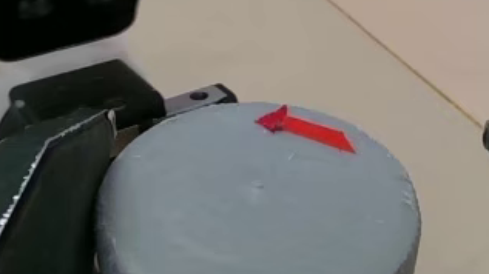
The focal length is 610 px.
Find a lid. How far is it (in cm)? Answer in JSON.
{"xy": [256, 222], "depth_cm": 7.9}
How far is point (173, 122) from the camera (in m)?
0.102
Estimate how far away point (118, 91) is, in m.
0.183
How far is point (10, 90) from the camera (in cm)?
17.6
